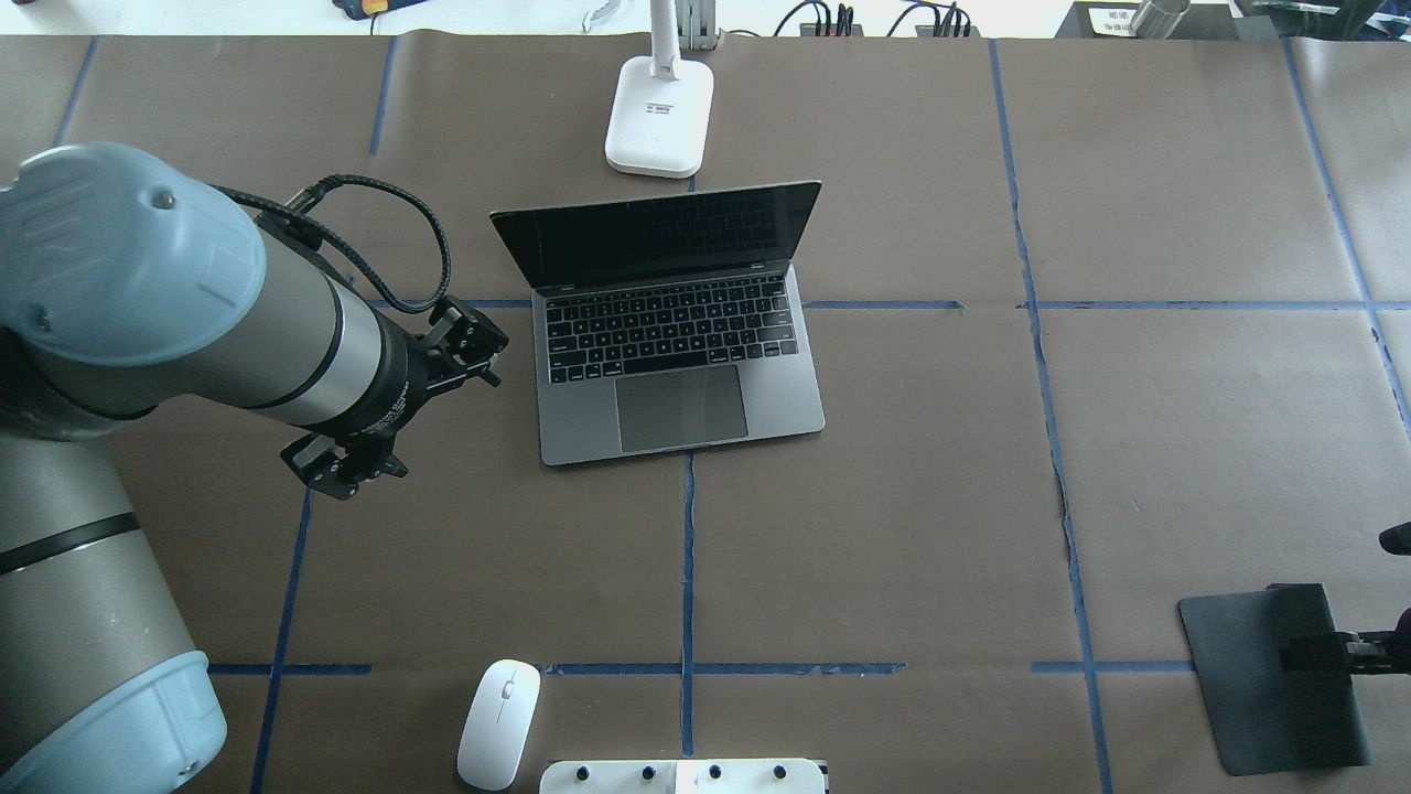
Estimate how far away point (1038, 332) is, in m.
0.89
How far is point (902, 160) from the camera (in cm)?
97.6
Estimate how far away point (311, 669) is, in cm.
75.6
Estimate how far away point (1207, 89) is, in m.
1.02
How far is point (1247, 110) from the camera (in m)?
0.99
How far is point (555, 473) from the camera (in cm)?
82.5
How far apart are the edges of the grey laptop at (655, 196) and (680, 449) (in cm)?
30.5
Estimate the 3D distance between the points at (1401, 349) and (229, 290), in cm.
115.0
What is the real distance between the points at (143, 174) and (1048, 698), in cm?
80.7
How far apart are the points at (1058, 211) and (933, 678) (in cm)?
57.7
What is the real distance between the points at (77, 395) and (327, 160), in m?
0.78
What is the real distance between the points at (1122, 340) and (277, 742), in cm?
98.2
